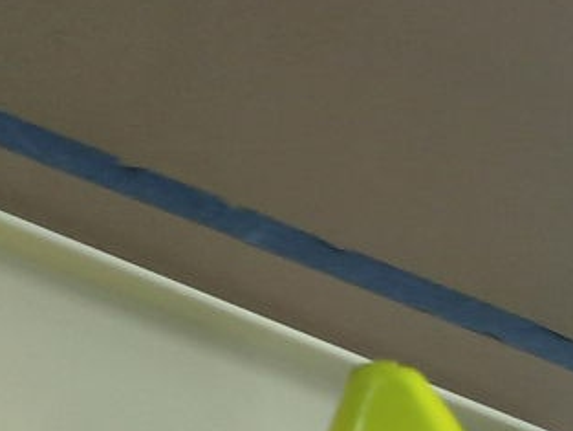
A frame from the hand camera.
Q: Estimate the distance between the camera and pixel (546, 0).
(1) 0.304 m
(2) 0.180 m
(3) 0.063 m
(4) 0.107 m
A: 1
Q: what is distance of pixel (317, 37) to the camera
(1) 0.284 m
(2) 0.185 m
(3) 0.436 m
(4) 0.121 m
A: 1
Q: What is the depth value of pixel (282, 200)?
(1) 0.494 m
(2) 0.270 m
A: 2
Q: depth of pixel (487, 55)
(1) 0.636 m
(2) 0.137 m
(3) 0.295 m
A: 3
Q: Distance between pixel (237, 195) and pixel (282, 200) please
A: 0.014 m.
Q: What's the range from the camera to pixel (374, 413)?
(1) 0.064 m
(2) 0.130 m
A: 2
Q: Based on this photo, what's the distance between pixel (487, 55) and pixel (374, 413)?
(1) 0.194 m
(2) 0.322 m
A: 1
Q: From the camera's point of view, is pixel (237, 195) more than 0.2 m away?
(1) No
(2) Yes
A: 2
